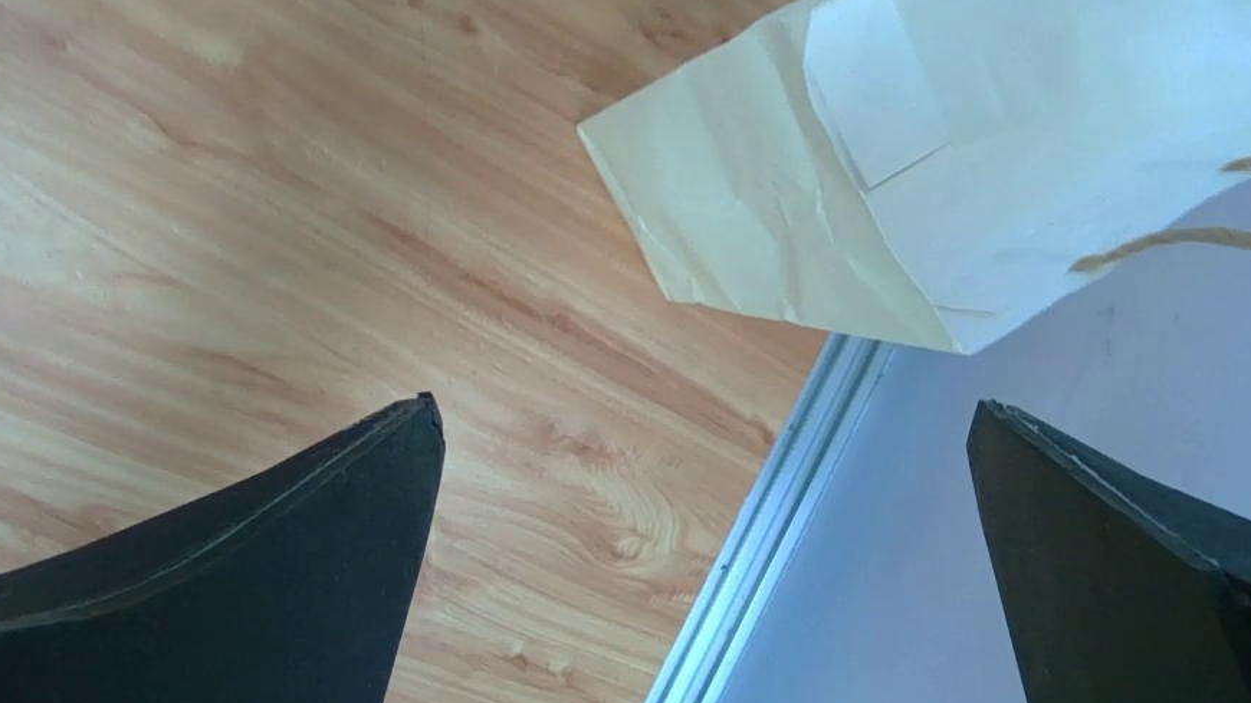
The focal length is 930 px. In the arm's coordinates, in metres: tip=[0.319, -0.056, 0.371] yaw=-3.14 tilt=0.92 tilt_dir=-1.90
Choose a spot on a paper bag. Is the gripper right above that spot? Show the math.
Paper bag: pixel (902, 163)
Going straight down, the gripper lands at: (445, 331)
Gap right in the image ≈ 0.092 m
Gap up in the image ≈ 0.056 m
Image right, in the arm's axes = (cos(yaw), sin(yaw)) = (cos(-3.14), sin(-3.14)) = (-1.000, -0.002)
Image up, in the arm's axes = (-sin(yaw), cos(yaw)) = (0.002, -1.000)
Move = gap right · image right + gap up · image up = 0.092 · (-1.000, -0.002) + 0.056 · (0.002, -1.000) = (-0.092, -0.056) m
Target = tip + move = (0.319, -0.056) + (-0.092, -0.056) = (0.227, -0.112) m
Length of the move = √((-0.092)² + (-0.056)²) = 0.108 m
Lined up (within 0.02 m)? 0.108 ≥ 0.02, so no
